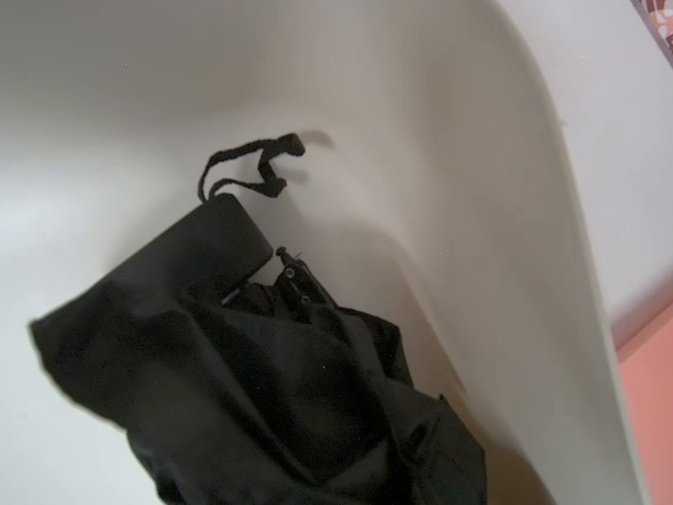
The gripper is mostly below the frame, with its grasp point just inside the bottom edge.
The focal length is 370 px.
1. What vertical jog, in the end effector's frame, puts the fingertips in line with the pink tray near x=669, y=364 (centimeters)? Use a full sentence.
For the arm to point straight at the pink tray near x=669, y=364, its up/down shift in the gripper frame is 3.8cm down.
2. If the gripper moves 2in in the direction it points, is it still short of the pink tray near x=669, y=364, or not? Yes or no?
yes
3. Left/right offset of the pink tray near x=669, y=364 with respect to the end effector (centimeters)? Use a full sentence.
Taken left-right from the claw, the pink tray near x=669, y=364 is located 18.2cm to the right.
